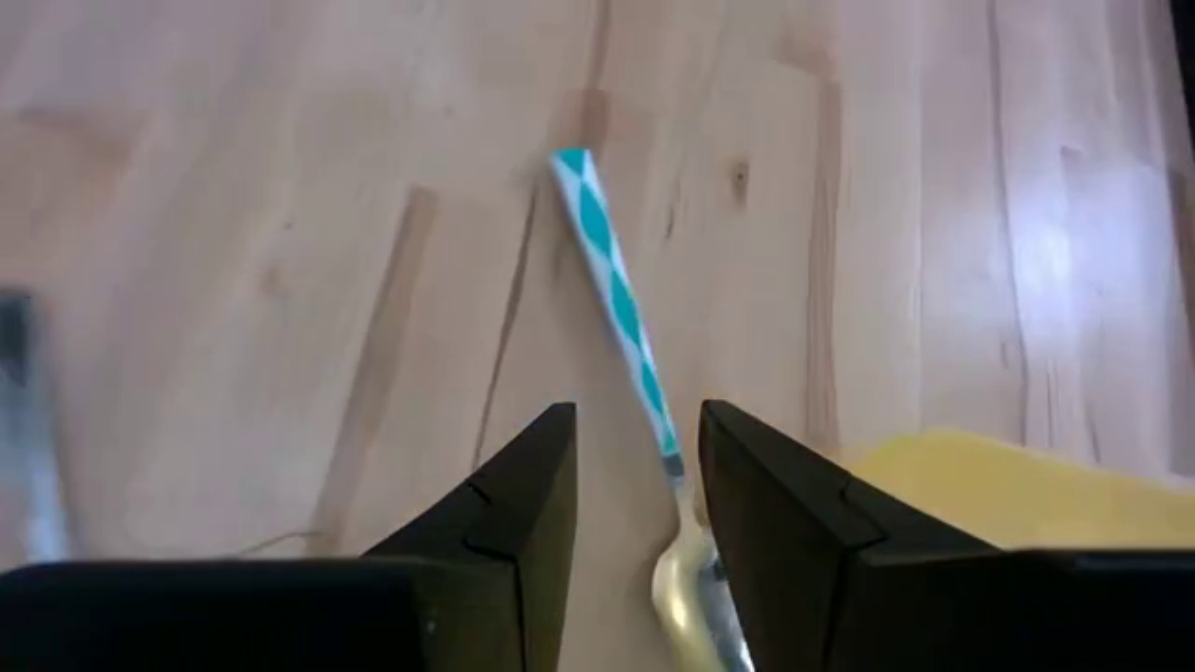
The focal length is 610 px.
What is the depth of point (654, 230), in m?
0.24
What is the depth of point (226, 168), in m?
0.21
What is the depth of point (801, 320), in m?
0.25
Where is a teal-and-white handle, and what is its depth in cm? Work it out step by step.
Location: (574, 168)
Opposite edges: (567, 149), (679, 484)
Apparent size = √((679 - 567)² + (484 - 149)²) = 353 px
True size ≈ 13.1 cm
Depth = focal length × true size / apparent size = 610 × 13.1 / 353 = 22.6 cm
